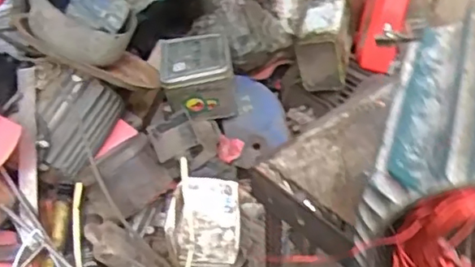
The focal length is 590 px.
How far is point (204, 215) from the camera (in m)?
0.91
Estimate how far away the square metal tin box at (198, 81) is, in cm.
101.3
